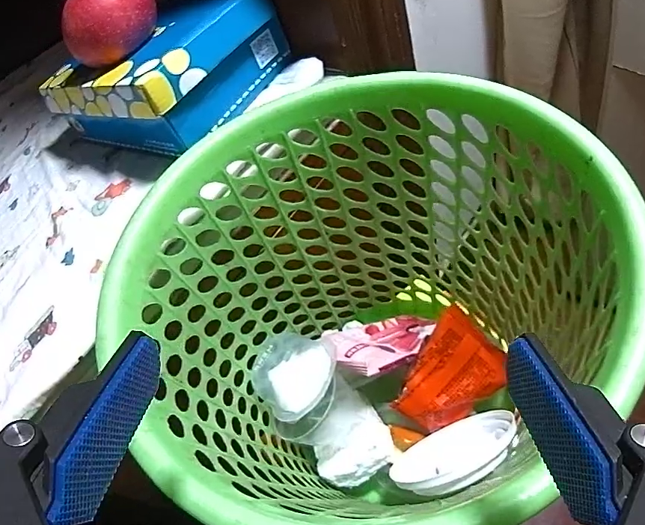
Which is farther from the spot the photo was taken from, the white lid near [453, 450] or the pink wrapper near [389, 338]? -> The pink wrapper.
Which is farther from the spot the photo was taken from, the spot at pixel [447, 13] or the spot at pixel [297, 308]? -> The spot at pixel [447, 13].
Which is farther from the spot the photo was taken from, the spot at pixel [590, 341] or the orange wrapper near [453, 364]? -> The orange wrapper near [453, 364].
Which is farther from the spot the photo was taken from, the spot at pixel [581, 311] or the spot at pixel [479, 524]? -> The spot at pixel [581, 311].
How far away does the spot at pixel [329, 435] sit from the point where this was shot (cm)? -> Roughly 32.6 centimetres.
Estimate how far the pink wrapper near [389, 338] lies from the orange wrapper near [453, 364] in the physical scene. (in cm) -> Roughly 6.1 centimetres.
What's the range from the camera to the spot at pixel [21, 365] (cm)? -> Roughly 27.4 centimetres.
Please compute the straight-line distance between the spot at pixel [581, 311] and the spot at pixel [21, 365]. (in cm) -> Roughly 36.0 centimetres.
